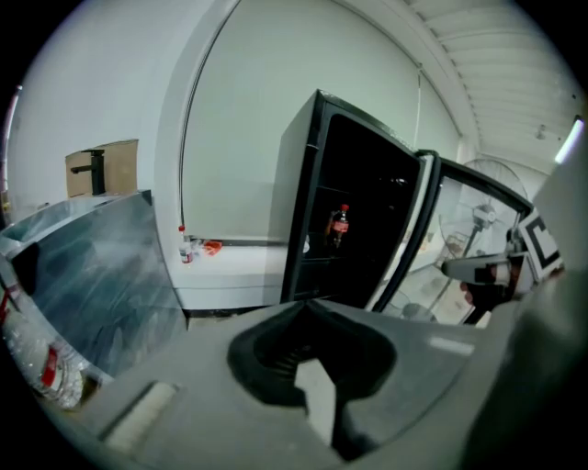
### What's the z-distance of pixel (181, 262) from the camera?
641 mm.

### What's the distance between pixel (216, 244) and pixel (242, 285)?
326 mm.

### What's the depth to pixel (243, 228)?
846 mm.

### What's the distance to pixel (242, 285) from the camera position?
760 mm.

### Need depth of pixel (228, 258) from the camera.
796 mm.

